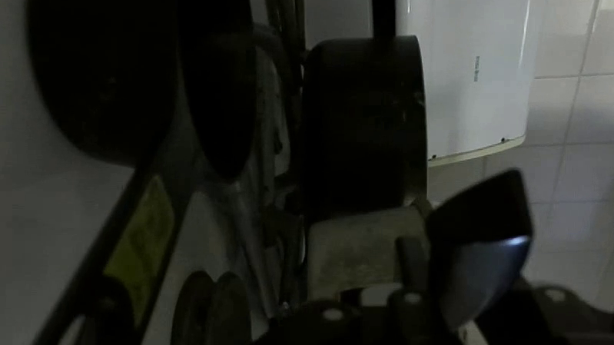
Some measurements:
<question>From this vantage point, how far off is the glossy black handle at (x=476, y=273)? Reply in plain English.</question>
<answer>Relative to the camera, the glossy black handle at (x=476, y=273) sits at a depth of 10.7 centimeters.</answer>
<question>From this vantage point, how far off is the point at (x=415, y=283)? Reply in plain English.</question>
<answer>Relative to the camera, the point at (x=415, y=283) sits at a depth of 13.8 centimeters.</answer>
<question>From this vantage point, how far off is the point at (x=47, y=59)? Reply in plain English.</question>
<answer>Relative to the camera, the point at (x=47, y=59) sits at a depth of 13.8 centimeters.</answer>
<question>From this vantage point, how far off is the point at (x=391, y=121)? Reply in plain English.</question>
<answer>Relative to the camera, the point at (x=391, y=121) sits at a depth of 38.1 centimeters.</answer>
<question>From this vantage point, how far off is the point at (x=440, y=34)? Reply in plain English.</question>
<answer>Relative to the camera, the point at (x=440, y=34) sits at a depth of 56.9 centimeters.</answer>
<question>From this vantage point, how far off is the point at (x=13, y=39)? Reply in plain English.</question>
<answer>Relative to the camera, the point at (x=13, y=39) sits at a depth of 13.3 centimeters.</answer>
